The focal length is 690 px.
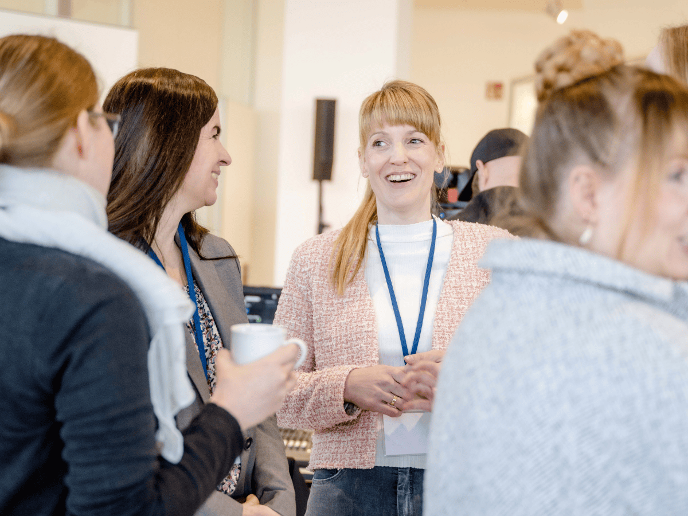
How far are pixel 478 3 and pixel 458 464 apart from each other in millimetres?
6681

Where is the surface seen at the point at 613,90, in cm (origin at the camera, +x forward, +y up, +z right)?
(89, 22, 35)

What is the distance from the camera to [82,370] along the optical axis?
0.82 meters

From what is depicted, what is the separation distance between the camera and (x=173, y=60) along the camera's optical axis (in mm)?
6187

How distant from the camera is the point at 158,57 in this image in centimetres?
598

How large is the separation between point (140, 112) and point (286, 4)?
3.34m

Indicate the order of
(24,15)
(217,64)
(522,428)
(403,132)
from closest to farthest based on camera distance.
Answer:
(522,428), (403,132), (24,15), (217,64)

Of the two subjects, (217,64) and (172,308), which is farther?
(217,64)

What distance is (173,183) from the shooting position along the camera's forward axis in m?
1.50

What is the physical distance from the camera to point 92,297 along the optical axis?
0.84 metres

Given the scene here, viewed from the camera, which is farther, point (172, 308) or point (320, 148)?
point (320, 148)

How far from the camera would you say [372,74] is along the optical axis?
450 cm

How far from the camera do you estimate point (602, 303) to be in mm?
777

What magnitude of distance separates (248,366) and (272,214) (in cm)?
628

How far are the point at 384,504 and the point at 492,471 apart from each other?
86cm

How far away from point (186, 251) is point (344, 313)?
41 cm

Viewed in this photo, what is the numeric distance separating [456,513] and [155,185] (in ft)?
3.19

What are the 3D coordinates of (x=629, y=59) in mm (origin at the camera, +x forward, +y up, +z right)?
(5934, 1725, 2489)

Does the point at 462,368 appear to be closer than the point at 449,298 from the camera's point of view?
Yes

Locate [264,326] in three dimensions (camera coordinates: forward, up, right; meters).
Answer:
(1.09, -0.11, -0.13)

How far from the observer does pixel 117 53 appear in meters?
4.55

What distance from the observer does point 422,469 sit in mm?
1577

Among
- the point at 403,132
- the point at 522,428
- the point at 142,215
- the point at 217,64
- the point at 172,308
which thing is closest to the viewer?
the point at 522,428
